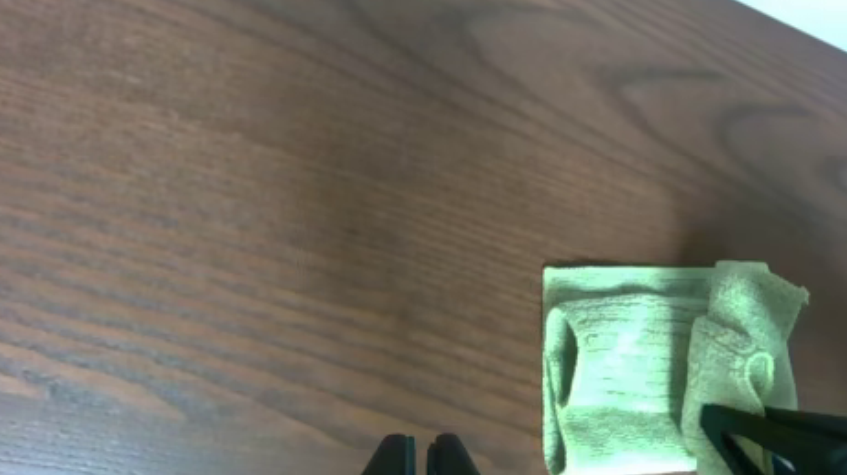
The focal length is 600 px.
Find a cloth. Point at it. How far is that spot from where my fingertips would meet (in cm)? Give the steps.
Where the fingertips would meet: at (410, 463), depth ≈ 9.5 cm
Cloth: at (662, 334), depth ≈ 36.6 cm
Ahead = object depth − fingertip depth = 36.6 − 9.5 = 27.1 cm
Right of the fingertips ≈ 15.3 cm
Down from the fingertips ≈ 1.7 cm
Total distance = √(ahead² + right² + down²) = √(27.1² + 15.3² + 1.7²) = 31.2 cm
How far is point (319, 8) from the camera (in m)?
0.334
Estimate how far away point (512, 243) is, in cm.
35.2
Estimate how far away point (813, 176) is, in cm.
44.5
